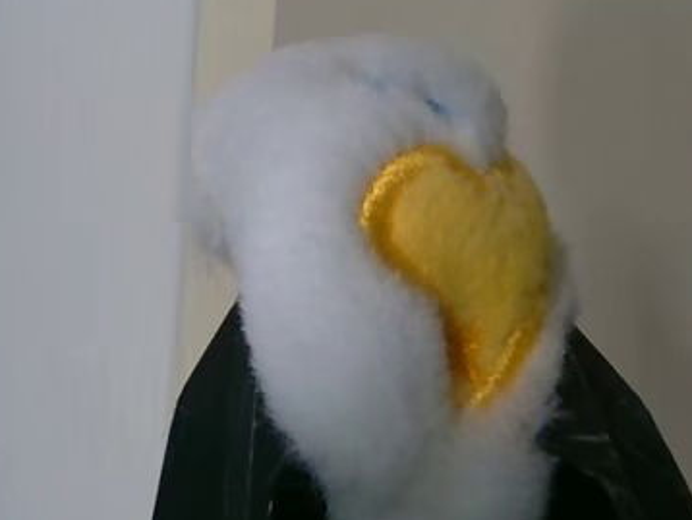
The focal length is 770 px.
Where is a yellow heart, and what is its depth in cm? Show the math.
Pixel: (451, 250)
Endpoints: (416, 145), (526, 354)
Size in the image = sqrt((526 - 416)^2 + (354 - 145)^2) = 236 px
Actual size: about 2.0 cm
Distance = focal length * actual size / size in the image = 770 * 2.0 / 236 = 6.5 cm
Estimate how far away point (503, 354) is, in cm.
6.3
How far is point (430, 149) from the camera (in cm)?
6.7
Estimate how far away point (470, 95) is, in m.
0.077
